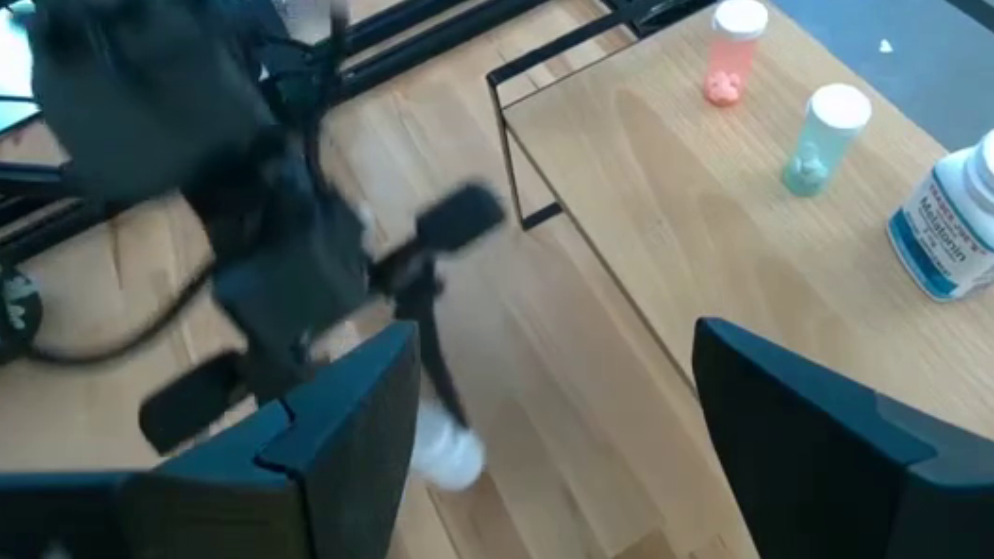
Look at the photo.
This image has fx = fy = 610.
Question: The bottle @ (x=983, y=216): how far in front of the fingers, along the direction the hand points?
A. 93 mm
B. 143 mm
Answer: B.

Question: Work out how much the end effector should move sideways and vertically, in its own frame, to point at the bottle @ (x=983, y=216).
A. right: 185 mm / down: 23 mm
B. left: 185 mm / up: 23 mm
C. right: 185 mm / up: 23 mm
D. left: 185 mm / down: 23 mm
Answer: A.

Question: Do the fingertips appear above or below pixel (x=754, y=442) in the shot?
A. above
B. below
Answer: A.

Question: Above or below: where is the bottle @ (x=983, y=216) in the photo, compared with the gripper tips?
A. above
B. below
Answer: A.

